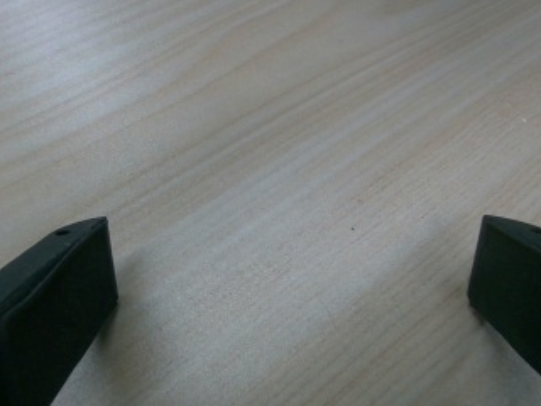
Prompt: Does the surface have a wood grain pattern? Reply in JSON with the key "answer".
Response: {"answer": "yes"}

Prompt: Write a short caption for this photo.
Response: Two dark gripper fingers hover over a bare, pale wood-grain surface.

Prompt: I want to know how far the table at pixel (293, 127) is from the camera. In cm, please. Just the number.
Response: 15.0

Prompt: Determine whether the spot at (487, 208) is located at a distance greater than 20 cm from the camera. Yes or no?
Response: no

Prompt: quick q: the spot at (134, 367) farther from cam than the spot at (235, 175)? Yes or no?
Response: no

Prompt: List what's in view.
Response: wood-grain surface, two black gripper fingers

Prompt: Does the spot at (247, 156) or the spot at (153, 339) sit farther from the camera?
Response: spot at (247, 156)

